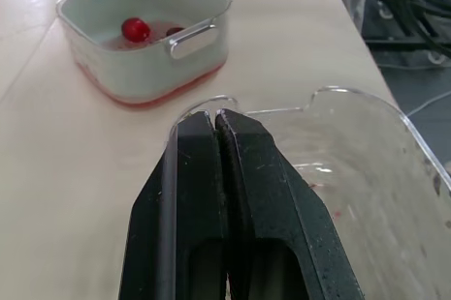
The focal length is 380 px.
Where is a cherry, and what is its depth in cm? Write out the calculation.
Location: (135, 31)
Opposite edges: (125, 20), (144, 39)
Apparent size = sqrt((144 - 125)**2 + (39 - 20)**2) = 27 px
True size ~ 3.0 cm
Distance from the camera = focal length * true size / apparent size = 380 * 3.0 / 27 = 42.2 cm
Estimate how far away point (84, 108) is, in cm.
37.2
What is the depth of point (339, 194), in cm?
27.6
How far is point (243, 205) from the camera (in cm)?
6.0
